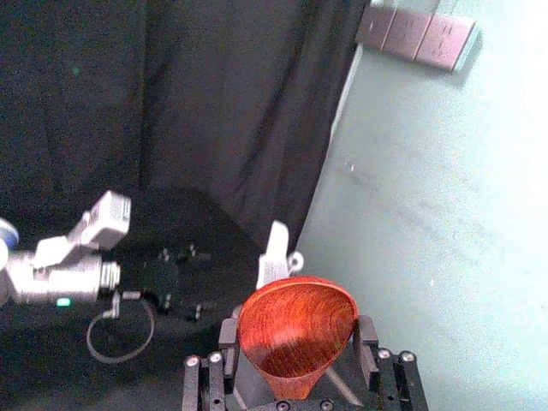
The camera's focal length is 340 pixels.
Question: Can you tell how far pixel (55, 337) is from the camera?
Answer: 17.9 in

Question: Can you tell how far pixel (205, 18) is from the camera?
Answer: 27.5 in

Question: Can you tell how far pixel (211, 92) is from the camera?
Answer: 31.3 in

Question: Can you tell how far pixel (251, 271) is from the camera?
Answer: 28.0 in

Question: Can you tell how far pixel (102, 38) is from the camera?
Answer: 24.9 in

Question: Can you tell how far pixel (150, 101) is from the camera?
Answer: 29.3 in

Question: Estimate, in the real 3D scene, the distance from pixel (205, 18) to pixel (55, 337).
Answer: 25.2 in

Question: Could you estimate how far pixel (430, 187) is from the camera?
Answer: 30.1 in

